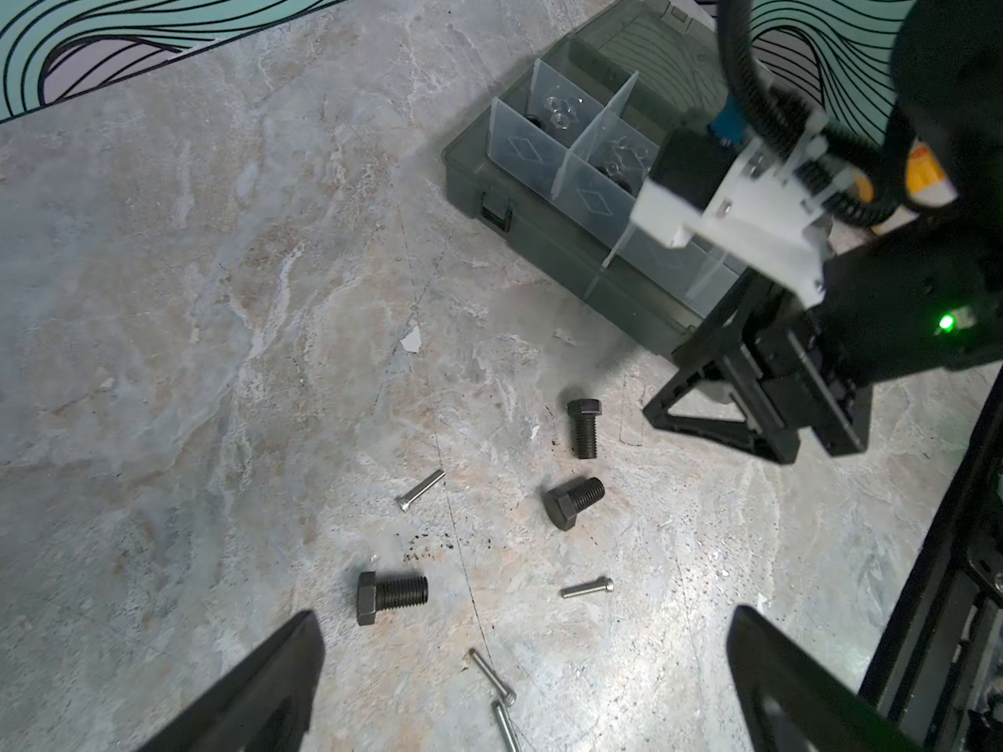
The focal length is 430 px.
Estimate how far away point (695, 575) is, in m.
0.307
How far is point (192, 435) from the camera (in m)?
0.270
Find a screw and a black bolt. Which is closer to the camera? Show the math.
Screw: pixel (566, 503), depth: about 28.0 cm
Black bolt: pixel (398, 592), depth: about 25.4 cm
Compare the depths: 25.4 < 28.0
Closer to the camera: black bolt
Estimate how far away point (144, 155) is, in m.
0.324
